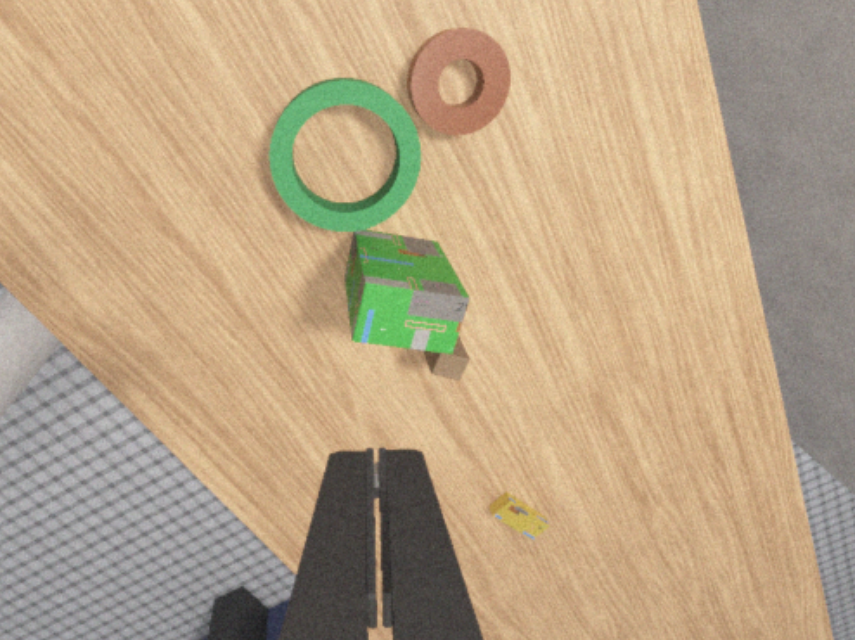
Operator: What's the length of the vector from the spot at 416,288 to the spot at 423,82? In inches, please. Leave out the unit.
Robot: 5.5
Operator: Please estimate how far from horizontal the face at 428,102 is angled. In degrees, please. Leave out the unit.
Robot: 1
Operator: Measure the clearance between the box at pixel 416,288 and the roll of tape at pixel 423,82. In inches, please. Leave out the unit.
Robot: 3.4
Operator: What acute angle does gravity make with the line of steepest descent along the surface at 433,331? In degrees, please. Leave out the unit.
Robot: 90
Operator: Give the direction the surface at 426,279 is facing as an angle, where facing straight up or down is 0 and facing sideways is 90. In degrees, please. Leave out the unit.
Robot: 90
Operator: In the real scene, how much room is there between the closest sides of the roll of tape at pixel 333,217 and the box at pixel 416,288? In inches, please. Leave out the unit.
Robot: 0.2
